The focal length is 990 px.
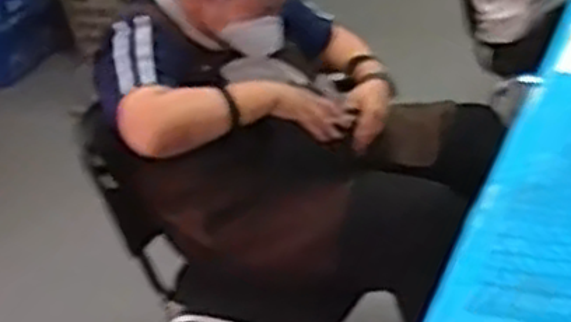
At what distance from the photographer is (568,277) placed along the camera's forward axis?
1.322 meters

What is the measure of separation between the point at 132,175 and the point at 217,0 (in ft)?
1.299

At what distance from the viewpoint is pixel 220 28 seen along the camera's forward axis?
180.0 cm

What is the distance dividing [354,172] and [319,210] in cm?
9.7

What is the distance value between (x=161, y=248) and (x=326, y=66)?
0.492m

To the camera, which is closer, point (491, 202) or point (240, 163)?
point (491, 202)

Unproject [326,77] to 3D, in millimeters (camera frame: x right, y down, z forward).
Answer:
(84, -167, 1994)

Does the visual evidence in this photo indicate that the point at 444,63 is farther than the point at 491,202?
Yes

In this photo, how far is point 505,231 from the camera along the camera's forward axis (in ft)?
4.661

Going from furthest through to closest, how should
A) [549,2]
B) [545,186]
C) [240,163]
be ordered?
[549,2] → [240,163] → [545,186]

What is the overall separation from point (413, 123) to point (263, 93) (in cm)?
41.3

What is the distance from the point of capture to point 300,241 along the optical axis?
1867mm

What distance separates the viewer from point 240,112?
66.16 inches

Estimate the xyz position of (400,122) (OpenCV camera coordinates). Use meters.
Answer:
(0.233, -0.078, 1.985)

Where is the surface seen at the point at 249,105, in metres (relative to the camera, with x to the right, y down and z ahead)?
(-0.058, -0.092, 1.675)

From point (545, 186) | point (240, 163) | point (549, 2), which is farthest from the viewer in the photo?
point (549, 2)

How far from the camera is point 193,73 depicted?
1.839 meters

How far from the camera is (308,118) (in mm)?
1743

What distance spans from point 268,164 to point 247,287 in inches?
9.83

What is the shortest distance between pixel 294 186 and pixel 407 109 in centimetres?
30.7

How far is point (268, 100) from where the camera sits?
1696 millimetres

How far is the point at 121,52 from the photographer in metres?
1.756
